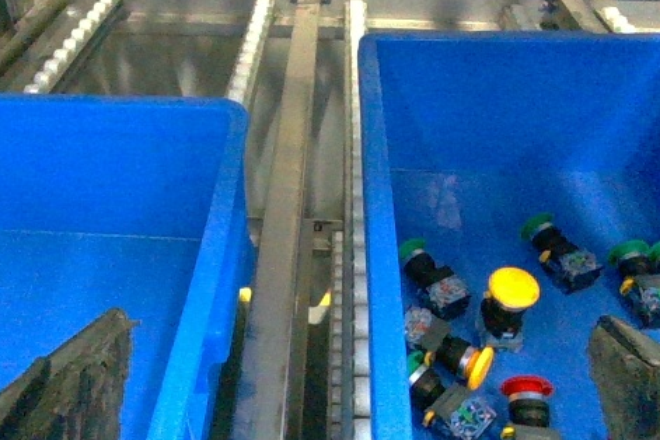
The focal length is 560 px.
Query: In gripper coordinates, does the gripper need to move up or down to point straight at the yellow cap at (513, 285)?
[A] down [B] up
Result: A
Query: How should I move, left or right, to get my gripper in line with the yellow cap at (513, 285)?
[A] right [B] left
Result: A
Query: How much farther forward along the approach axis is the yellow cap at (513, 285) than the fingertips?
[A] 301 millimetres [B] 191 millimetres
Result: A
